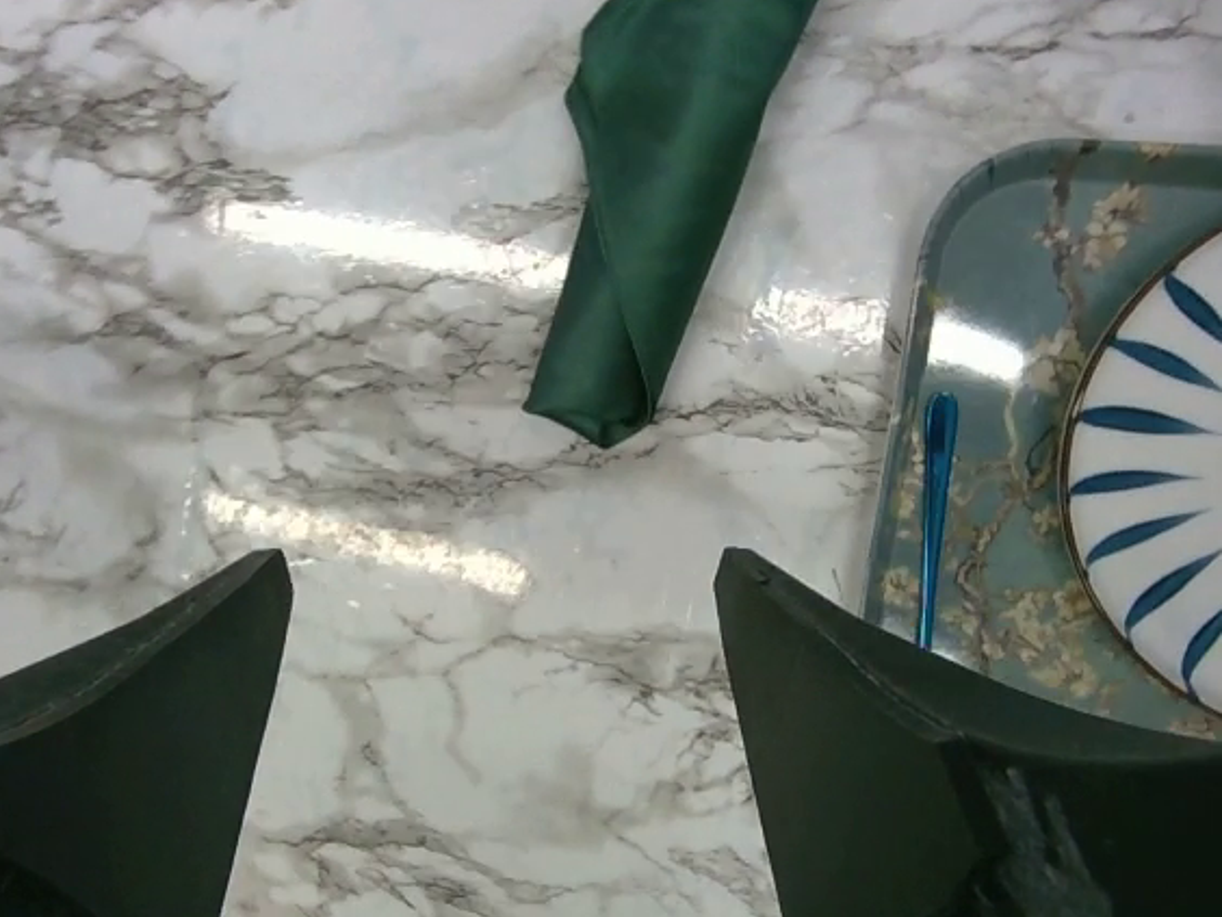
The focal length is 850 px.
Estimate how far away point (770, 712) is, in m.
0.12
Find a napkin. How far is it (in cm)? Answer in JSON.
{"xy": [685, 53], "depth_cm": 30.8}
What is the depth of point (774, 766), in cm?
11.4
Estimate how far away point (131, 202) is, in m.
0.40
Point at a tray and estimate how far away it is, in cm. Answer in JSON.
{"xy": [1051, 235], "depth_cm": 31.6}
